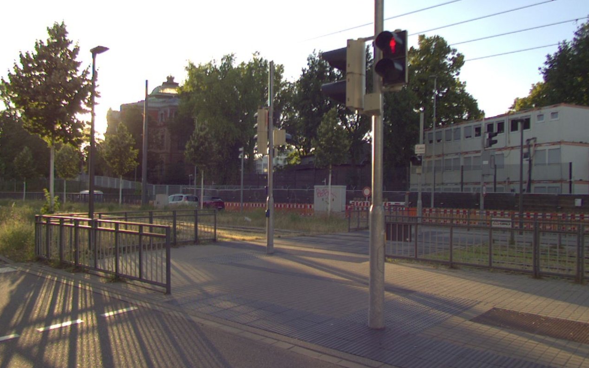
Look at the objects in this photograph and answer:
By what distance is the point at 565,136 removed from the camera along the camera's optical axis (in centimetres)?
3693

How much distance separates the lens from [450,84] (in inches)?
2390

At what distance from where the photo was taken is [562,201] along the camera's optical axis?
3117cm

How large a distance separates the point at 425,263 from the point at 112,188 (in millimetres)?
72733

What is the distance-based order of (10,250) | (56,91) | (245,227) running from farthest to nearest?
1. (245,227)
2. (56,91)
3. (10,250)

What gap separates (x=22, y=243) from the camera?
1047cm

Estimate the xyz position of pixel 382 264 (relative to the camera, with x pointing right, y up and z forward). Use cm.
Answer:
(176, -159, 973)

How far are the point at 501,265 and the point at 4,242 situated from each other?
12.3m

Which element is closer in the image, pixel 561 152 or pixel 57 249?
pixel 57 249

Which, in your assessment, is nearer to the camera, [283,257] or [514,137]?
[283,257]

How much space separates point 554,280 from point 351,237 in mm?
9420

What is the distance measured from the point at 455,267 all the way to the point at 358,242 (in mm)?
6087

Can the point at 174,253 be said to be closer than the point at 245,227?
Yes

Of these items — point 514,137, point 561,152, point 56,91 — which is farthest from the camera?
point 514,137

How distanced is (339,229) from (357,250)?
7570 mm

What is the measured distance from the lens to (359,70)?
5183 mm

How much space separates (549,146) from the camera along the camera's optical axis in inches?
1483

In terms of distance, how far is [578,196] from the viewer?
30.6 m

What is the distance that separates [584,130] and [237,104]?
137ft

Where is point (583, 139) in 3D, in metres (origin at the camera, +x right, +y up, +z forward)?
(21.67, 3.28, 37.72)

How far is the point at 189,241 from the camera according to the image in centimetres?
1246

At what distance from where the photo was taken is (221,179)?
6740 centimetres

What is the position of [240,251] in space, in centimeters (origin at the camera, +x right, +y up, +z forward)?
(-131, -161, 1125)
